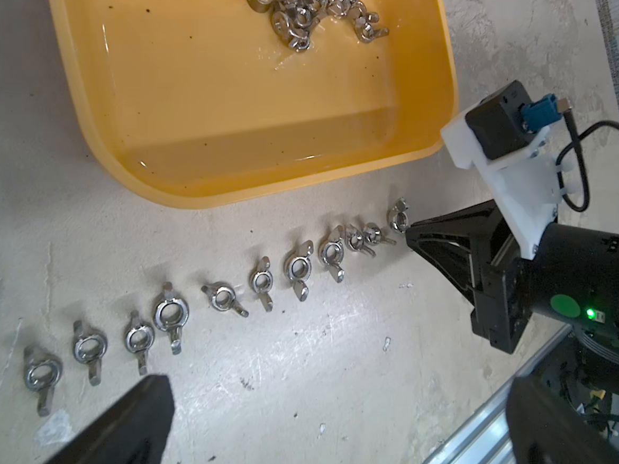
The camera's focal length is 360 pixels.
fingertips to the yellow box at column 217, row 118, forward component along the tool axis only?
17.8 cm
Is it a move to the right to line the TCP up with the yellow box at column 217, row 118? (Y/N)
N
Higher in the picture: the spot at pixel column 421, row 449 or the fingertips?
the fingertips
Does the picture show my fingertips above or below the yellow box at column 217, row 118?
below
